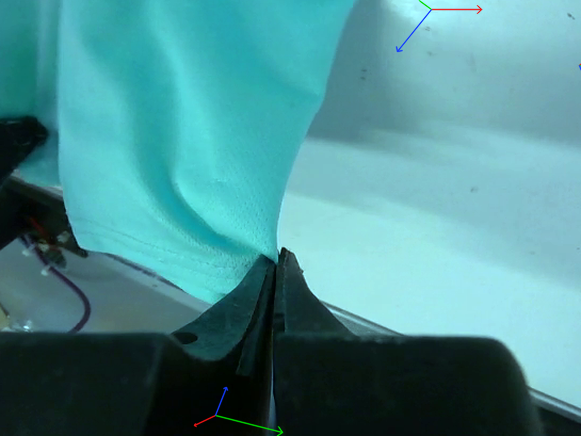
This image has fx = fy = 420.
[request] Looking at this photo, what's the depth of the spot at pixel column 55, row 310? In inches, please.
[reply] 25.7 inches
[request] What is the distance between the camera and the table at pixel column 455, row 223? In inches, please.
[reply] 8.4 inches
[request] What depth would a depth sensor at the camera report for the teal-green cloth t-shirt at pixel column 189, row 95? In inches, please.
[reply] 6.7 inches
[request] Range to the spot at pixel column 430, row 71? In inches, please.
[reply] 6.7 inches
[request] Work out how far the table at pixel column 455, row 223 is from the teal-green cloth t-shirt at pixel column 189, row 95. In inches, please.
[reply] 5.6 inches
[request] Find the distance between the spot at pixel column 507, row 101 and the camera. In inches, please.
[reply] 6.5 inches
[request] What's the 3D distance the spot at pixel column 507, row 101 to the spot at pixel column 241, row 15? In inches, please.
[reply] 4.4 inches
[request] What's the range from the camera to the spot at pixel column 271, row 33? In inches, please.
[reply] 6.4 inches
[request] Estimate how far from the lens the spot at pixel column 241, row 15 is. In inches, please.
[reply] 6.4 inches
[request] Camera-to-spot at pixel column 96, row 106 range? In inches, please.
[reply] 7.3 inches
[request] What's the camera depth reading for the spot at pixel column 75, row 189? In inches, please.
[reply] 8.1 inches
